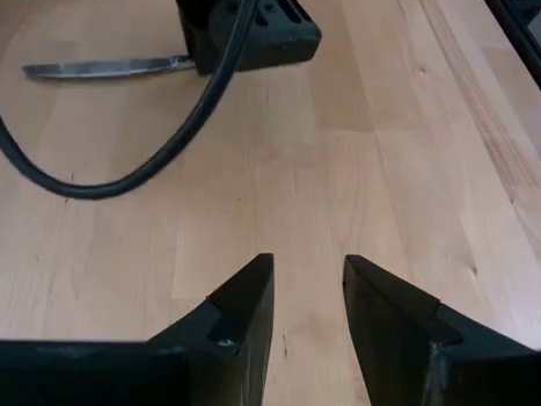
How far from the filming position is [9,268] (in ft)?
0.624

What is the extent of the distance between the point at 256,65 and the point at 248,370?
161 millimetres

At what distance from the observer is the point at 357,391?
186 mm

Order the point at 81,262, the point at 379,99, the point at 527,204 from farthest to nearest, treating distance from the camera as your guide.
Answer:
1. the point at 379,99
2. the point at 527,204
3. the point at 81,262

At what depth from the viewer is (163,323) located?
0.188 m

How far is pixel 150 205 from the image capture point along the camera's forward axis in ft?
0.733

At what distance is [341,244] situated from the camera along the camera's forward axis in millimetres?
231

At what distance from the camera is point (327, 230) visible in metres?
0.235

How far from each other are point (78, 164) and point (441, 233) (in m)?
0.238

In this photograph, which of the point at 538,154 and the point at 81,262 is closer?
the point at 81,262

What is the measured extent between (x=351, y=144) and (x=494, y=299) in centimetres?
13.7

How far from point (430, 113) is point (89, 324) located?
292mm

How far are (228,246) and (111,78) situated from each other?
0.162 m

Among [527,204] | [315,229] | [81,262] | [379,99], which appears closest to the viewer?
[81,262]

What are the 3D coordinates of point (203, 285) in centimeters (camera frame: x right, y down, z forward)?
(-3.7, 4.5, 20.2)

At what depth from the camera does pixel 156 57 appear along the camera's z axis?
29.7 cm

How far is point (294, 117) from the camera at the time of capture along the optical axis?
11.22 inches

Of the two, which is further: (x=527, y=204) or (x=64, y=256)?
(x=527, y=204)

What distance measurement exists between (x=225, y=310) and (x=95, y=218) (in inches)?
6.70

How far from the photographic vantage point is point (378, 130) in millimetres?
292

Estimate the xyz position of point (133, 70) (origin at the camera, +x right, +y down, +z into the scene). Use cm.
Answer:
(-10.3, -10.0, 28.1)

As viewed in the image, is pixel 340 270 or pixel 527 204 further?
pixel 527 204

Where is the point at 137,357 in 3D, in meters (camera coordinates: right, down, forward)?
(-0.012, 0.014, 0.035)
